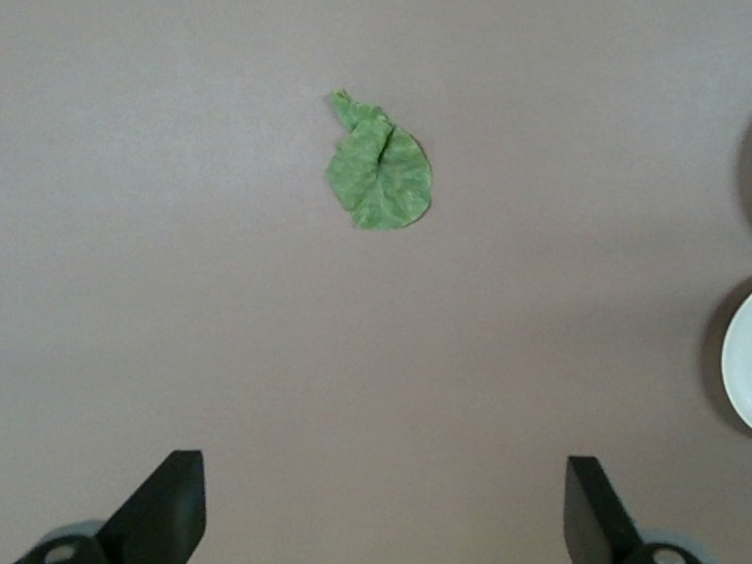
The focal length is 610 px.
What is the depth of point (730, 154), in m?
0.621
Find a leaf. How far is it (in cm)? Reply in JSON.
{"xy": [379, 169], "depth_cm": 62.8}
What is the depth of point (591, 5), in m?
0.605
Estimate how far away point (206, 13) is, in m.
0.613
